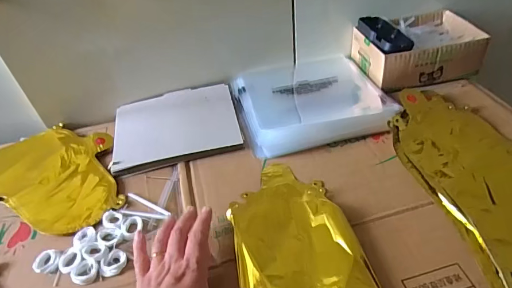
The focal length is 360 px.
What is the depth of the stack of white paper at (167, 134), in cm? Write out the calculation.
Edges: (108, 166), (242, 135)
Real size ≈ 22.4 cm
Apparent size = √((242 − 108)² + (166 − 135)²) = 138 px
Distance = focal length × real size ÷ apparent size = 360 × 22.4 ÷ 138 = 58.4 cm
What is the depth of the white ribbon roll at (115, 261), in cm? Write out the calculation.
Edges: (114, 249), (114, 276)
Real size ≈ 3.1 cm
Apparent size = 276 − 249 = 27 px
Distance = focal length × real size ÷ apparent size = 360 × 3.1 ÷ 27 = 41.3 cm
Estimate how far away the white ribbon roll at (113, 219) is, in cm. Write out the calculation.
Edges: (101, 218), (123, 218)
Real size ≈ 2.7 cm
Apparent size = 123 − 101 = 22 px
Distance = focal length × real size ÷ apparent size = 360 × 2.7 ÷ 22 = 44.2 cm
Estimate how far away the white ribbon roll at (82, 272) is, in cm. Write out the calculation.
Edges: (70, 272), (98, 272)
Real size ≈ 3.1 cm
Apparent size = 98 − 70 = 28 px
Distance = focal length × real size ÷ apparent size = 360 × 3.1 ÷ 28 = 39.9 cm
